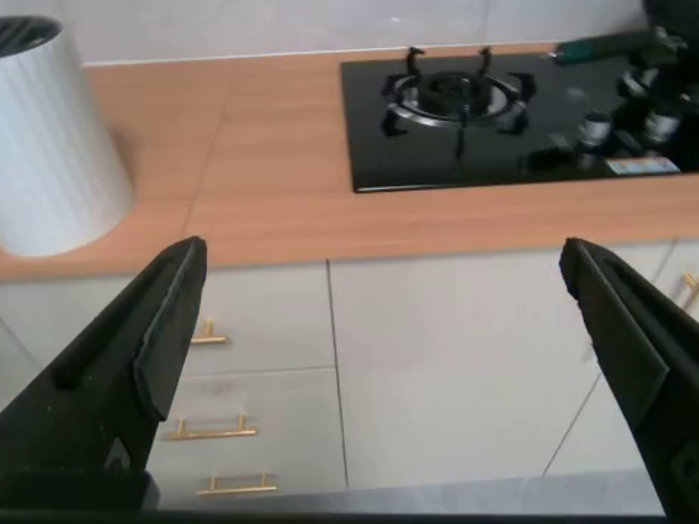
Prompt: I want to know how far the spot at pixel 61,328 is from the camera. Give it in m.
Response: Approximately 0.578 m.

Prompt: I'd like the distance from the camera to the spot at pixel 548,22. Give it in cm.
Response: Its depth is about 90.4 cm.

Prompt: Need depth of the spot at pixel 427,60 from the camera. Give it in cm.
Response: Maybe 81.1 cm.

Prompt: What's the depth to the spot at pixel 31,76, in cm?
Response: 42.6 cm from the camera.

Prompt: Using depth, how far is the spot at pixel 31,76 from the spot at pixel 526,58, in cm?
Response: Just about 75.2 cm.

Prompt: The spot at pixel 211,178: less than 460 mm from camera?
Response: No

